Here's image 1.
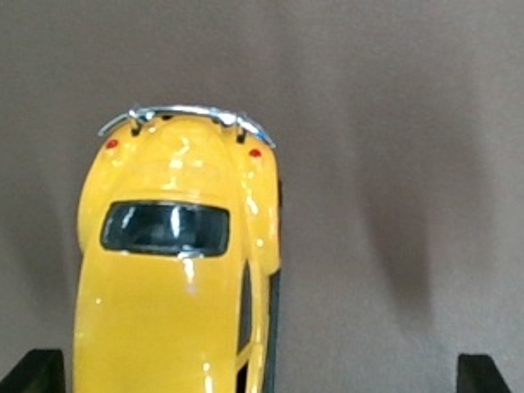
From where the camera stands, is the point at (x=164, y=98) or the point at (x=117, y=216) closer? point at (x=117, y=216)
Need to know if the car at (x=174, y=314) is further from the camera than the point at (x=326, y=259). no
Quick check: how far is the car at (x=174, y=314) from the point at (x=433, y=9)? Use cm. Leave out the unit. 9.2
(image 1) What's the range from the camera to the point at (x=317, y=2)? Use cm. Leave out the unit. 15.7
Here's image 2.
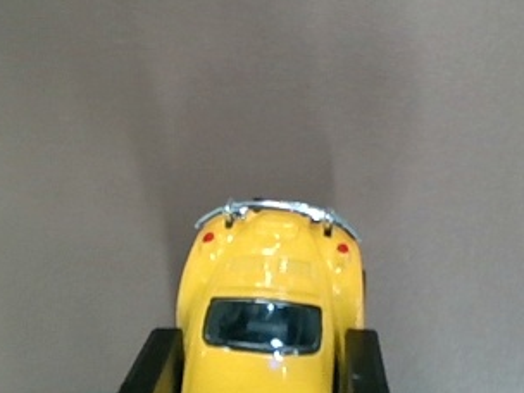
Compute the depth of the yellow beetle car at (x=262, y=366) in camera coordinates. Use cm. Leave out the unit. 15.1
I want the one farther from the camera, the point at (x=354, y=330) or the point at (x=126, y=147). point at (x=126, y=147)
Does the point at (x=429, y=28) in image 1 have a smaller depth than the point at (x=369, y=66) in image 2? yes
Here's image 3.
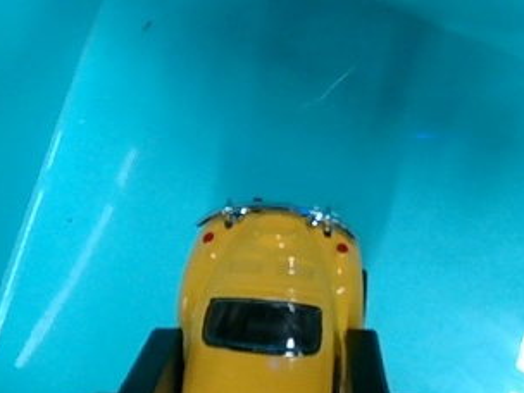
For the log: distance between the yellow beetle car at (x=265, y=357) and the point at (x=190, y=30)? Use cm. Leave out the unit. 11.3
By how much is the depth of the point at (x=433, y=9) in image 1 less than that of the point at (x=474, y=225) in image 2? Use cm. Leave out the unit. 4.8
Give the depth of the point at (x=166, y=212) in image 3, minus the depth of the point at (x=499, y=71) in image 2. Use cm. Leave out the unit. 3.1
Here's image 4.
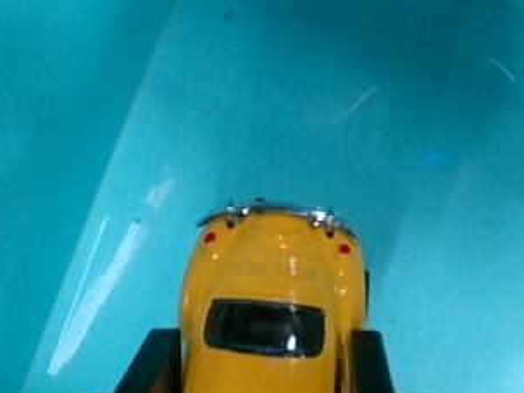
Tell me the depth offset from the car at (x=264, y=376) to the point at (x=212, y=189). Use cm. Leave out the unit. 6.7
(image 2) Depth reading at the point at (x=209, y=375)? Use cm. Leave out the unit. 15.1
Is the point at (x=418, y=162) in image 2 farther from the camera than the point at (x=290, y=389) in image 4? yes
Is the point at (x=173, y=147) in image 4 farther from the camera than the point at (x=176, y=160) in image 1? yes
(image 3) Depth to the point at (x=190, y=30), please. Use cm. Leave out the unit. 21.4
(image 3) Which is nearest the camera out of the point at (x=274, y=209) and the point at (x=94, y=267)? point at (x=274, y=209)
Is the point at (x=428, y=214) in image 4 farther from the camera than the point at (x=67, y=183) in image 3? no
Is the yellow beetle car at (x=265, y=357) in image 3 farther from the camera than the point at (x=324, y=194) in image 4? no
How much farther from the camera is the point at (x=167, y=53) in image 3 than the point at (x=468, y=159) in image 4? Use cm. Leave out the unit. 2.9
